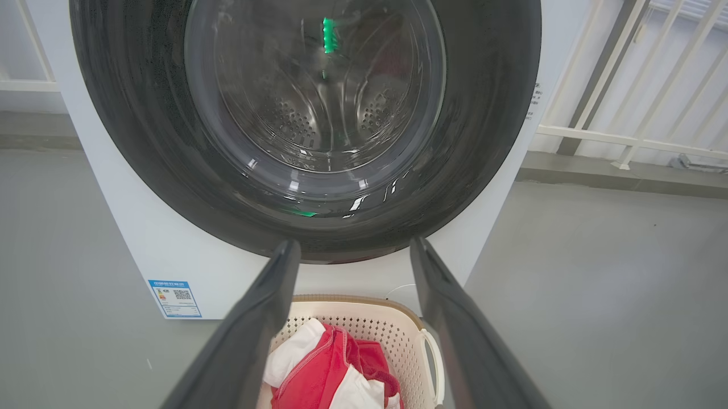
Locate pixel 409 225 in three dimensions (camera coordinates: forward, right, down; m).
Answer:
(0.422, 0.069, 0.013)

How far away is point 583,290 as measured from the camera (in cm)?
78.0

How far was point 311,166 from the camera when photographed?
0.414 m

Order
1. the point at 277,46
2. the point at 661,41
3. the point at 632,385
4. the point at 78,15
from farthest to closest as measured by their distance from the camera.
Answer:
the point at 661,41, the point at 632,385, the point at 277,46, the point at 78,15

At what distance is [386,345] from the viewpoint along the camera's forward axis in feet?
1.710

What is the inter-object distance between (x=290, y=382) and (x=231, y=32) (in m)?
0.490

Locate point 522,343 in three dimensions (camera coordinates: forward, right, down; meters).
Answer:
(0.613, 0.360, 0.288)

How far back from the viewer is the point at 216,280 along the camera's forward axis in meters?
0.475

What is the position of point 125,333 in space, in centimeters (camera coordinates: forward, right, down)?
(48.8, -44.0, 21.5)

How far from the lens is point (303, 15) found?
30.2 cm

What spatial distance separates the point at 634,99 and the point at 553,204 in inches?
26.21

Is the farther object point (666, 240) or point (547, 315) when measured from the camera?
point (666, 240)

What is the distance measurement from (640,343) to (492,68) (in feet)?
2.708

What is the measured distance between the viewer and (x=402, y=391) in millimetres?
470

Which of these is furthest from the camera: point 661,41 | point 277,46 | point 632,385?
point 661,41

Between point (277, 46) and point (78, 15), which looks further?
point (277, 46)

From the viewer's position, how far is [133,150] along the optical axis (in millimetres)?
296

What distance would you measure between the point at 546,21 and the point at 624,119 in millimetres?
1444

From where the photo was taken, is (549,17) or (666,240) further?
(666,240)

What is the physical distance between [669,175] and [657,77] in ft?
1.848

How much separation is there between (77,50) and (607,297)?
117.4 cm

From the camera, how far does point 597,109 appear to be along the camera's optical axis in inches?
49.22

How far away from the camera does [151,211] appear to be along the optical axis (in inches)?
15.21
